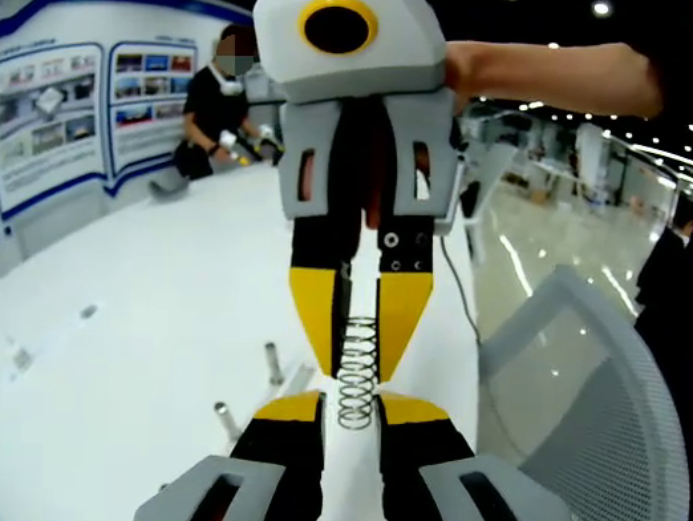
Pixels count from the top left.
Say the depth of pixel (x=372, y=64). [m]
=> 0.089 meters
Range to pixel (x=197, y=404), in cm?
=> 24.2 centimeters
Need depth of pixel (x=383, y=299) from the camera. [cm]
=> 10.3 centimeters
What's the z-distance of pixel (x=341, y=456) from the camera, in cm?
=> 21.1 centimeters
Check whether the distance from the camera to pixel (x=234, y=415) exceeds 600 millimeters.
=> nope
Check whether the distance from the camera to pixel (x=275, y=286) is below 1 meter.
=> yep
